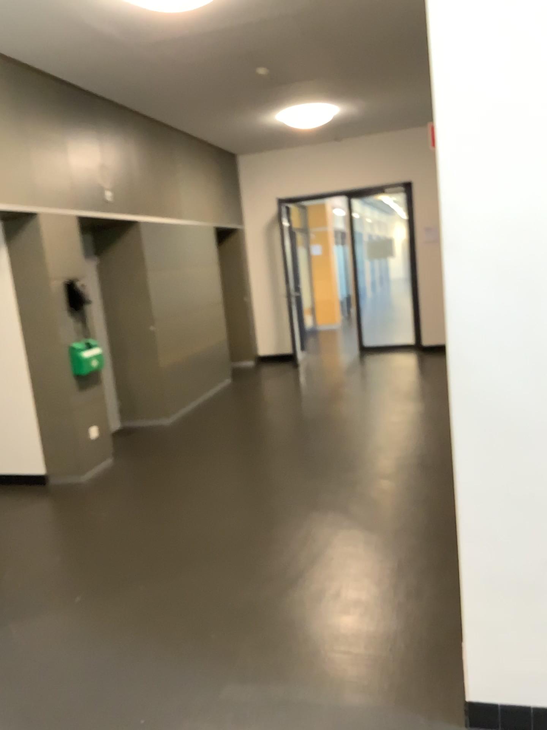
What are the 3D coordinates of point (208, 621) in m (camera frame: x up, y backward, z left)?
(-1.17, -2.72, 0.28)

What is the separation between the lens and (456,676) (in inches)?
86.6

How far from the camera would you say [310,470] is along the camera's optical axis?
14.6 ft

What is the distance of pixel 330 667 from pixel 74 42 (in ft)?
13.2

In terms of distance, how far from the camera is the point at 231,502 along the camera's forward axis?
407 cm

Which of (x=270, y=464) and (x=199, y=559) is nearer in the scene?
(x=199, y=559)

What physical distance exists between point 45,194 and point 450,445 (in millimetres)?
3687

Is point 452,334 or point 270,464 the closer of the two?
point 452,334

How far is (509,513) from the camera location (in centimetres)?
184

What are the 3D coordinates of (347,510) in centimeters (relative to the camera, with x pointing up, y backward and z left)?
(-93, -372, -46)

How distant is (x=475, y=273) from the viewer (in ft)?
5.74

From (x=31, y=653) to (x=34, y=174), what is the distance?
10.4 ft

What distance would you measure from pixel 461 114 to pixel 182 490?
11.0ft

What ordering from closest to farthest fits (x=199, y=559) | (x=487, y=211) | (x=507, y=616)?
(x=487, y=211)
(x=507, y=616)
(x=199, y=559)

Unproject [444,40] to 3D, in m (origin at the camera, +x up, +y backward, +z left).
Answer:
(0.86, -1.67, -0.47)

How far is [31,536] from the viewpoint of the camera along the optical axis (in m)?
3.83

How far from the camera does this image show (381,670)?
2301 mm

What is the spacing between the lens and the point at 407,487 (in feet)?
13.0

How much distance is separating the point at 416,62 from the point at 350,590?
4.08 metres

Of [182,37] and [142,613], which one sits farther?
[182,37]

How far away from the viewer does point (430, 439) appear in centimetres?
482

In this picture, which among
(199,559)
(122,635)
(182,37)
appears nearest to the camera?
(122,635)

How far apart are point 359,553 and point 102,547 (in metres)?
1.49
